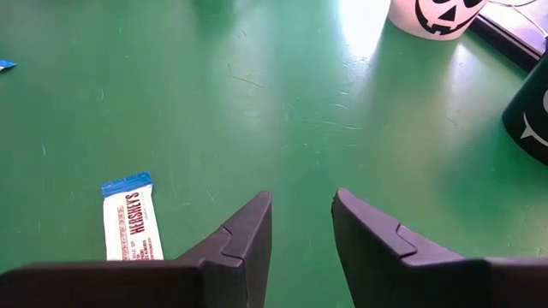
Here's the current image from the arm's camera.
Taken left-right from the claw, the white bucket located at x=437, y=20 is located 0.194 metres to the right.
Along where the gripper points, the separation between its tips and the white bucket is 0.302 metres.
Per the wrist feed, pointing the jaws at the white bucket needs a move up.
